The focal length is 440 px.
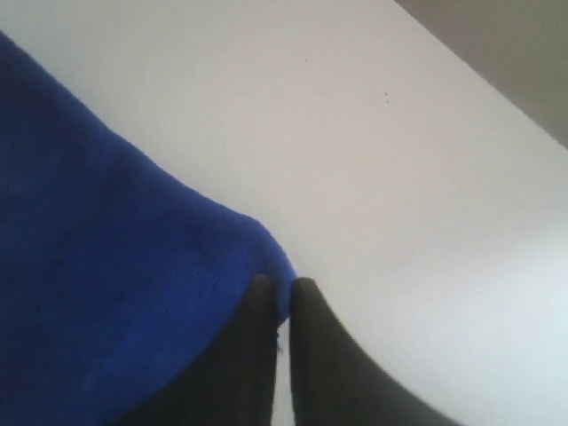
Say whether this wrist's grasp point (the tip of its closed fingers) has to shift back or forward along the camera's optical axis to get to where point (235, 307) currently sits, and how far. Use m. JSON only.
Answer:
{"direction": "forward", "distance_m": 0.063}

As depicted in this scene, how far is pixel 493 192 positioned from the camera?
30.4cm

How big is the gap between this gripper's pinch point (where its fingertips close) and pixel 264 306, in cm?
2.5

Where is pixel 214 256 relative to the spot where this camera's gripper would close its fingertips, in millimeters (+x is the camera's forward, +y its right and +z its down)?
(67, -29, -5)

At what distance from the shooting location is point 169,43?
0.254 m

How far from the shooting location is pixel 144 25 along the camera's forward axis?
252 mm

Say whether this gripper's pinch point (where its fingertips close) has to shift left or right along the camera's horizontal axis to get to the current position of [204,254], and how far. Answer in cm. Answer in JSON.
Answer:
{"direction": "left", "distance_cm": 3.3}

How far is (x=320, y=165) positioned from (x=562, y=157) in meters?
0.218

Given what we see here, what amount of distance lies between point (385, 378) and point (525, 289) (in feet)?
0.811

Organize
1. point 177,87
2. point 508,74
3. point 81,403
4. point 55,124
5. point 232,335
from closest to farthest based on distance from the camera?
point 232,335
point 81,403
point 55,124
point 177,87
point 508,74

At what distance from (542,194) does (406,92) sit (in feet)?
0.411

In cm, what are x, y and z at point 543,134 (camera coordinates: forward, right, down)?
(35.4, 20.9, -4.8)

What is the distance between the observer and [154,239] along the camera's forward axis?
0.614ft

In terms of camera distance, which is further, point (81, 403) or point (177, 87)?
point (177, 87)

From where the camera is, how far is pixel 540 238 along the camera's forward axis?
30.2 cm

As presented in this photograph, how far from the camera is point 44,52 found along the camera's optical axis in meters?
0.223

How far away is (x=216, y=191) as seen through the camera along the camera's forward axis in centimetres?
22.8

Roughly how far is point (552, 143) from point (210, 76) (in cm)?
27.6

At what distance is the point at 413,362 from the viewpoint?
22.9cm

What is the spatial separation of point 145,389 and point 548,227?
0.280 meters

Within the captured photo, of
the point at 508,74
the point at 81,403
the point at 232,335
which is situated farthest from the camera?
the point at 508,74

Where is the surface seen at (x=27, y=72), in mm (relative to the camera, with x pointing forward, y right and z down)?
(196, -114, -54)

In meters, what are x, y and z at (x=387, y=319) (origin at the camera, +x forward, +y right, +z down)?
(0.234, 0.056, 0.067)

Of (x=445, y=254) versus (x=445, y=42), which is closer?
(x=445, y=254)

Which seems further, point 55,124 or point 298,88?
point 298,88

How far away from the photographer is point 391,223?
26.1 cm
